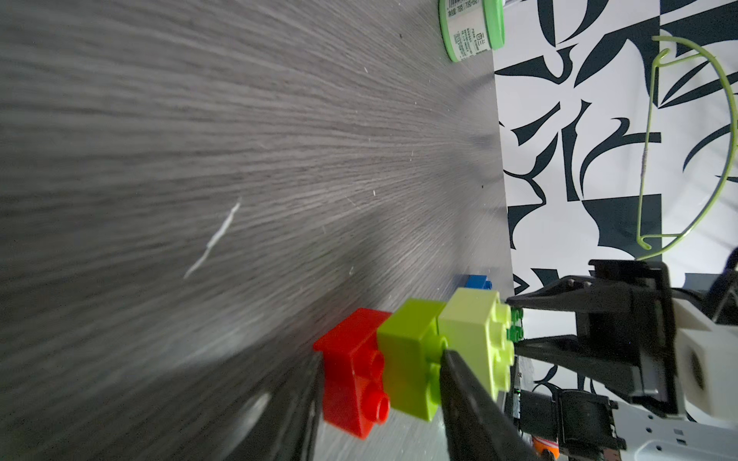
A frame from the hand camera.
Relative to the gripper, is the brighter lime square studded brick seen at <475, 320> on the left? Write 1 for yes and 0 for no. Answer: 0
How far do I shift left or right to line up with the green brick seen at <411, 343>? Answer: Right by 1.3 cm.
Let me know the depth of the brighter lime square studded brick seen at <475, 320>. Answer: Roughly 9.0 cm.
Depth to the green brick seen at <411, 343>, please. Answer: Roughly 8.5 cm.
